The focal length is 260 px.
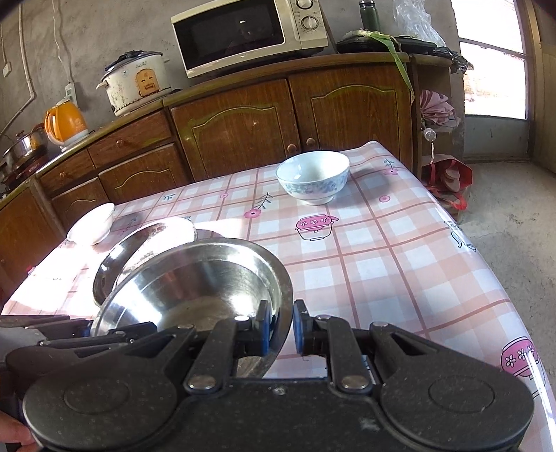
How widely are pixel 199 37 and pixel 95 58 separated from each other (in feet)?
2.894

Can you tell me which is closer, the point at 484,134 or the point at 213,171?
the point at 213,171

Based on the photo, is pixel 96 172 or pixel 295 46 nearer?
pixel 295 46

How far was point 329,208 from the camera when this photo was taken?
0.442 m

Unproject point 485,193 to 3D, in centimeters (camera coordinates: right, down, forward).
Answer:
(113.0, -19.9, 108.6)

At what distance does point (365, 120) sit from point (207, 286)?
2.396ft

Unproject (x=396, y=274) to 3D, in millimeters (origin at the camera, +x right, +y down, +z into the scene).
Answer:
(142, 57, 287)

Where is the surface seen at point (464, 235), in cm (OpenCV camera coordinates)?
(26.1, 0.9, 29.7)

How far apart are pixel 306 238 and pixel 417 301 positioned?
0.616 feet

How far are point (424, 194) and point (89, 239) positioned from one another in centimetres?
71.3

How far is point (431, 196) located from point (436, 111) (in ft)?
2.174

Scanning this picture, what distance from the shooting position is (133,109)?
845 millimetres

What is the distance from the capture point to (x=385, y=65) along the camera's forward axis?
62.8 centimetres

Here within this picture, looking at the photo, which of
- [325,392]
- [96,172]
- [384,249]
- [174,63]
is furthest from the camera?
[174,63]

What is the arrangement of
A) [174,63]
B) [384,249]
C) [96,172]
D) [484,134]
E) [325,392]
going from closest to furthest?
1. [325,392]
2. [384,249]
3. [96,172]
4. [174,63]
5. [484,134]

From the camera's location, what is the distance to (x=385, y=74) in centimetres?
64.3

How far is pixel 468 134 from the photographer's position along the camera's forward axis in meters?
1.314

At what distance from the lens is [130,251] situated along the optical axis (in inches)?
17.55

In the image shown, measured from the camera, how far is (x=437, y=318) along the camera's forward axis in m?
0.221

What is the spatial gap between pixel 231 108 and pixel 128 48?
2.942ft

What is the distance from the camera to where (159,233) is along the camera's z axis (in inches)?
18.25

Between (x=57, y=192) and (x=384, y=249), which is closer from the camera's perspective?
(x=384, y=249)

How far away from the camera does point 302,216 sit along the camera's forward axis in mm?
443
